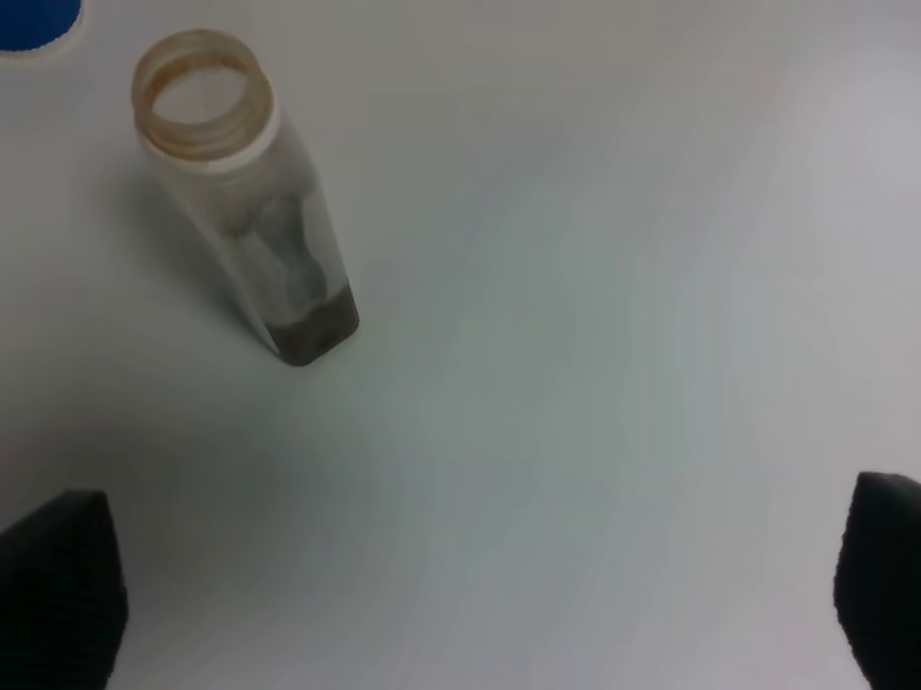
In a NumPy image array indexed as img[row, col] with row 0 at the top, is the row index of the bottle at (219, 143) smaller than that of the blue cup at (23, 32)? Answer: no
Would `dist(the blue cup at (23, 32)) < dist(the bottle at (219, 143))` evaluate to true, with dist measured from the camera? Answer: no
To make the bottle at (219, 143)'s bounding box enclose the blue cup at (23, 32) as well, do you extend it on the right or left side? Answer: left
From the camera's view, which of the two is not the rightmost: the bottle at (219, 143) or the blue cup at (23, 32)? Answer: the blue cup
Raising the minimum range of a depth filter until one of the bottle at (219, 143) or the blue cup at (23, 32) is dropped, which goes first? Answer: the bottle
